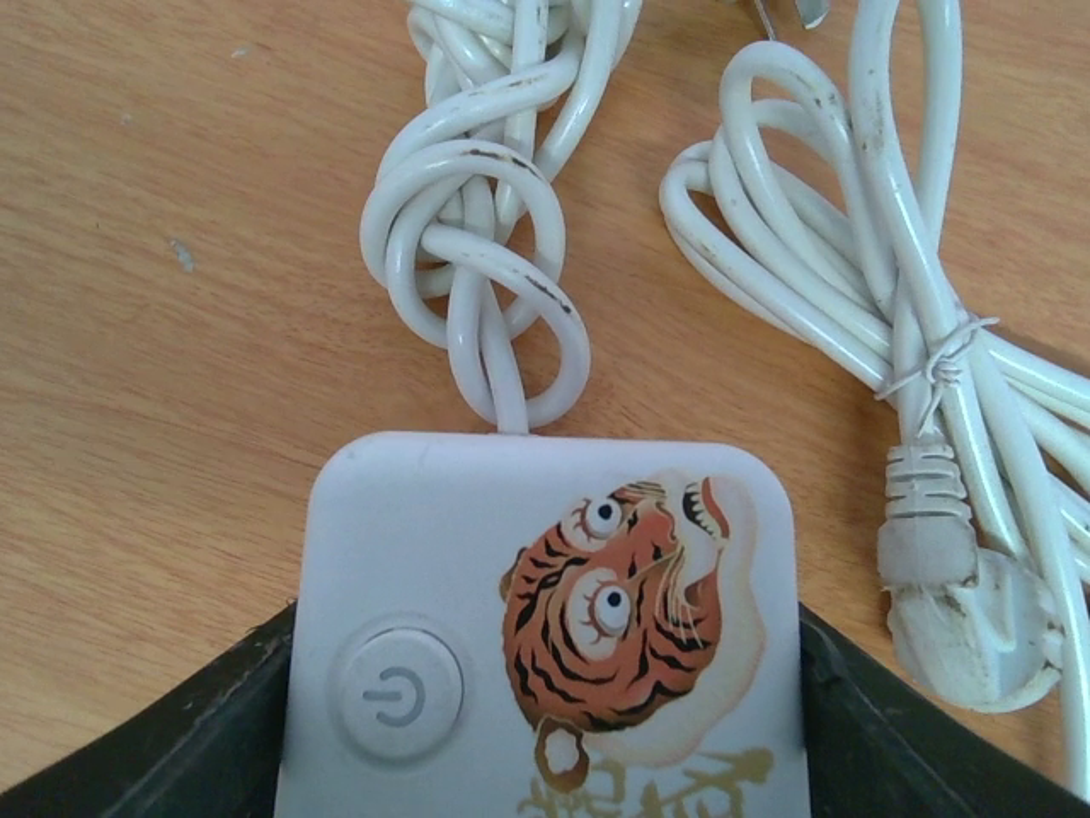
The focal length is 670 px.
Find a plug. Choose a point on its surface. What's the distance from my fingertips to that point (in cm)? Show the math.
Where the fingertips would meet: pixel (544, 640), depth: about 9.5 cm
Plug: pixel (978, 638), depth: about 13.4 cm
Forward = object depth - fingertip depth = 13.4 - 9.5 = 3.9 cm
Right of the fingertips: about 8.9 cm
Down from the fingertips: about 1.4 cm
Total distance = sqrt(forward^2 + right^2 + down^2) = sqrt(3.9^2 + 8.9^2 + 1.4^2) = 9.8 cm
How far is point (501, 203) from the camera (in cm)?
15.2
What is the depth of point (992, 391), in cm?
14.7
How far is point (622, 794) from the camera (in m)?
0.070
